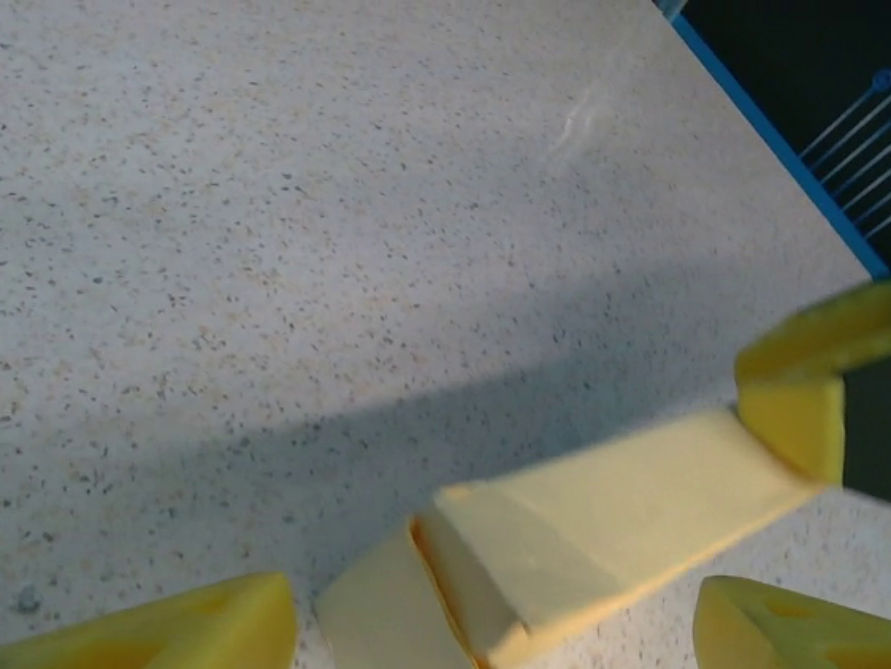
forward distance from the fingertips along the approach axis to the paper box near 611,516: 6.0 cm
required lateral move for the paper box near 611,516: Right
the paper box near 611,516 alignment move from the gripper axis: 3.0 cm right; 3.2 cm down
